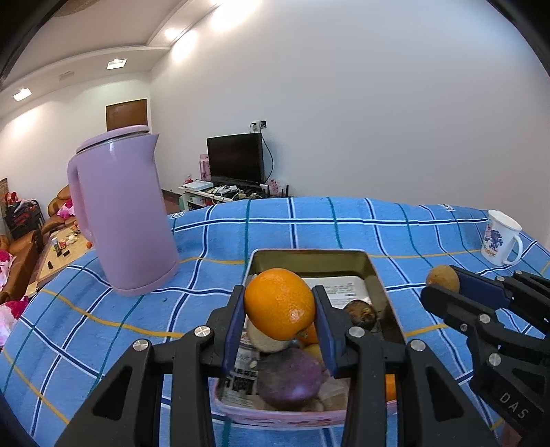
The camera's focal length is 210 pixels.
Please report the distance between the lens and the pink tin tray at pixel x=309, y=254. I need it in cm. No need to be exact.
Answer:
27 centimetres
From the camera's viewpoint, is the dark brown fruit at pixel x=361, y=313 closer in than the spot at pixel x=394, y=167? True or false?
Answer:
true
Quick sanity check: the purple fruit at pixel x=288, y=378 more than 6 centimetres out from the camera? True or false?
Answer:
true
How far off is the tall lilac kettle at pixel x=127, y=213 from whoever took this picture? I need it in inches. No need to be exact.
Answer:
9 inches
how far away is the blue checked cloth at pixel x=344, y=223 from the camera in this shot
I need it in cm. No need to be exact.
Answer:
37 centimetres
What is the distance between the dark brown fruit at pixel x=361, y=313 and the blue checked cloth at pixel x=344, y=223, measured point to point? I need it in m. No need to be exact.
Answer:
0.21 metres
